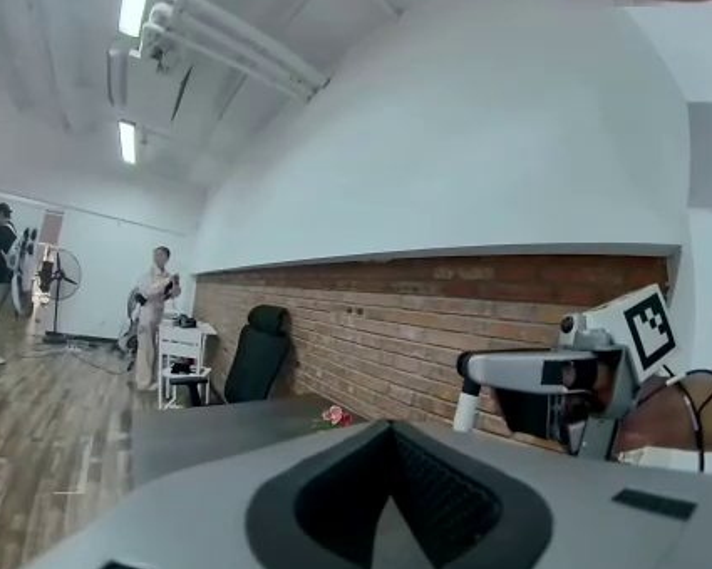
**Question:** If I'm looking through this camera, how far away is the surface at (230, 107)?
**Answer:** around 237.2 centimeters

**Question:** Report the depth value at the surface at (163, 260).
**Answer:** around 262.7 centimeters

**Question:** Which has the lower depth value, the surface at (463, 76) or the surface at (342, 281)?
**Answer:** the surface at (463, 76)

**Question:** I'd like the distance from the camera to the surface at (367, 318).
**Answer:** around 110.4 centimeters

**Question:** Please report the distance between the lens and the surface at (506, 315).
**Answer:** around 68.4 centimeters

